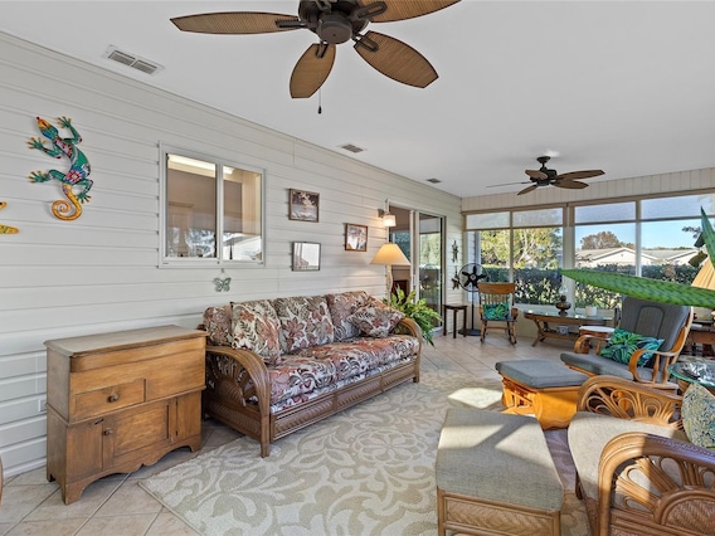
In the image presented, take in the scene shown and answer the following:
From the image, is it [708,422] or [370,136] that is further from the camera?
[370,136]

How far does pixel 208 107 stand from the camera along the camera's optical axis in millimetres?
3397

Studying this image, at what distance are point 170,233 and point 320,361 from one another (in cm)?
165

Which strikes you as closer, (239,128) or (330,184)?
(239,128)

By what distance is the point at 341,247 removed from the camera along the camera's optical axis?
189 inches

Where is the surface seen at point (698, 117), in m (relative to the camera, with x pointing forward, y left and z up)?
(3.38, -3.20, 1.41)

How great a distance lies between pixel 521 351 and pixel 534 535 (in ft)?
14.5

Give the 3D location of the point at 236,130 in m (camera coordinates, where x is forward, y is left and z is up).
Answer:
(3.62, 1.17, 1.34)

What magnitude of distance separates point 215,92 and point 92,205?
1314 mm

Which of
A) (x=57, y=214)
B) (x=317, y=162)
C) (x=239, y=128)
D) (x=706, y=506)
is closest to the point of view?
(x=706, y=506)

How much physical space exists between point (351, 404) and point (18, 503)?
2.19 metres

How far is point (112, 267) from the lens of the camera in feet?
9.18

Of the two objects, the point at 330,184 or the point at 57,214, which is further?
the point at 330,184

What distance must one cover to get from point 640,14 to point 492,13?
0.82 meters

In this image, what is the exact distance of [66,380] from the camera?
212 centimetres

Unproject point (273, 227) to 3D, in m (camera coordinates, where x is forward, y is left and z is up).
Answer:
(3.95, 0.88, 0.43)

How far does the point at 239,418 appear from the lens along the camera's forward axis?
2809mm

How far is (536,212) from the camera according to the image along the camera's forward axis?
669cm

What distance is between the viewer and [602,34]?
2.21 meters

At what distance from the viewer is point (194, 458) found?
8.40ft

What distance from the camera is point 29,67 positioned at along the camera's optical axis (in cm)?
246

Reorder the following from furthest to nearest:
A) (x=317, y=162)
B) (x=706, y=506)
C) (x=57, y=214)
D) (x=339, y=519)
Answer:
(x=317, y=162)
(x=57, y=214)
(x=339, y=519)
(x=706, y=506)

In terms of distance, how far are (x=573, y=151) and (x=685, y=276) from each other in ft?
9.19
